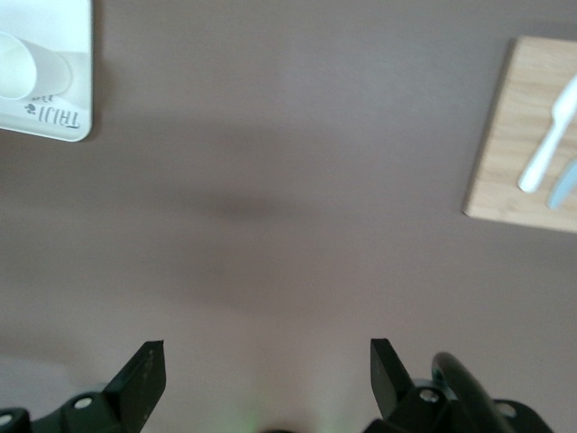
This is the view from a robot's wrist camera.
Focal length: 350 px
Q1. I want to know how far point (486, 346) is from the camera. I need it in m. Digits only.
A1. 0.578

Q2. If you measured from the camera, would point (32, 366) or point (460, 142) be closer?
A2. point (460, 142)

Q3. what is distance of point (117, 81) to the camera
I need it in m. Digits only.
A3. 0.493

Q4. How far is point (462, 75) from me, looking through this camera in m? Digits only.
A4. 0.459

Q5. What distance separates point (114, 319) from the camera in m? Digits only.
A5. 0.616

Q6. Compute the depth of point (133, 50) in camera coordinates. I need it in m. Digits only.
A6. 0.479

Q7. Now find how far point (114, 319) is from point (32, 366). I need it in m. Digits only.
A7. 0.215

Q8. What is the true 3D distance from point (133, 50) to point (486, 346) in m? Digits only.
A8. 0.712

